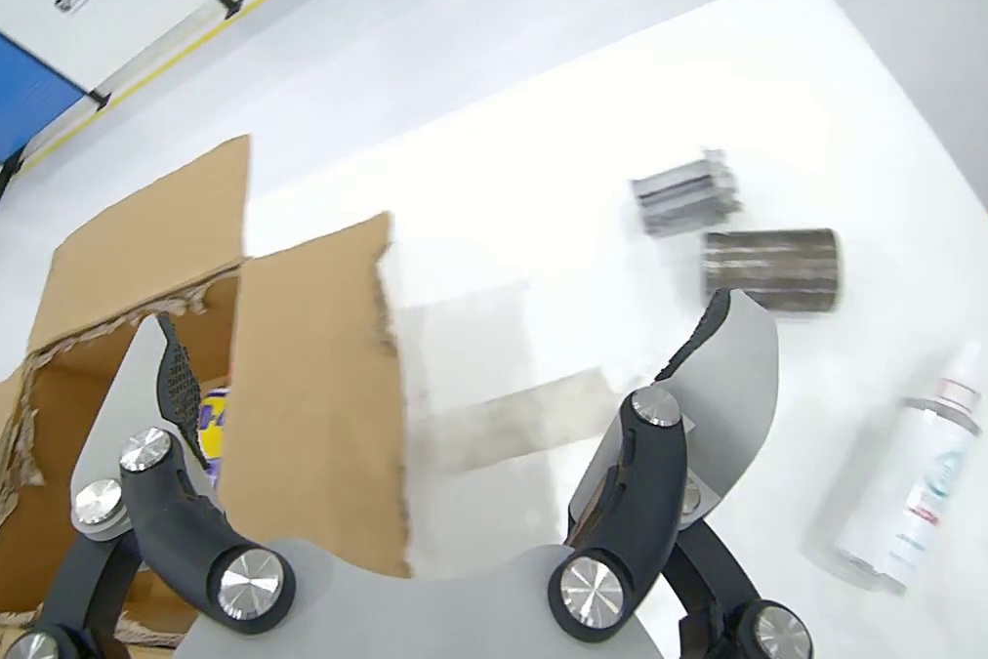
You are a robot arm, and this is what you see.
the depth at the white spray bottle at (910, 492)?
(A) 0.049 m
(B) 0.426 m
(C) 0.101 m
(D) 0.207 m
(D) 0.207 m
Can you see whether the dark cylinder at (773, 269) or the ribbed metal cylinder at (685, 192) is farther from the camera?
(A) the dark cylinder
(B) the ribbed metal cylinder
(B) the ribbed metal cylinder
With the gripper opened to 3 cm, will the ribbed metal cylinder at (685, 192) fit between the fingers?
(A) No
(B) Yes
(A) No
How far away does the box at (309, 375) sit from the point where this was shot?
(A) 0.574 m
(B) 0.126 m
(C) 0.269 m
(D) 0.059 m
(C) 0.269 m
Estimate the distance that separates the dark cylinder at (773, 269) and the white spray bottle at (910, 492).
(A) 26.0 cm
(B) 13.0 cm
(B) 13.0 cm
